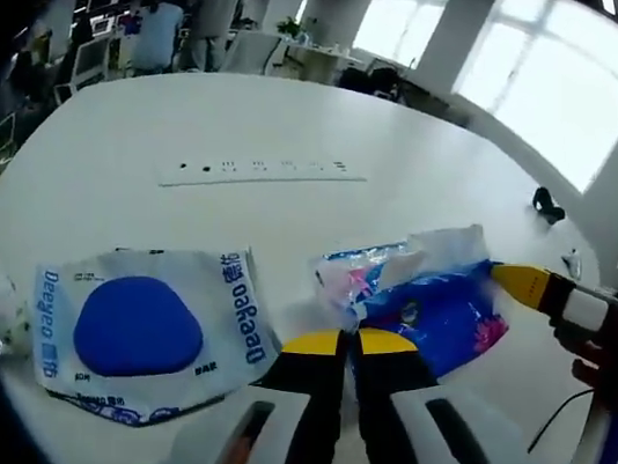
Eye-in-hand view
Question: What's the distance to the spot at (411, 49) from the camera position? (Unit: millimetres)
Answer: ~2376 millimetres

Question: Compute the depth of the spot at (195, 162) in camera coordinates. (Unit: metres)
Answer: ~0.290 metres

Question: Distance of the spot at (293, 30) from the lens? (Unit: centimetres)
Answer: ~240.1 centimetres

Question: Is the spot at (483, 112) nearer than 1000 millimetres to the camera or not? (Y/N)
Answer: N

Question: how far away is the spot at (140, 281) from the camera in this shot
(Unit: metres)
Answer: ~0.154 metres

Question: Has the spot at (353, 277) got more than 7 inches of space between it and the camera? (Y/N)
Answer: N

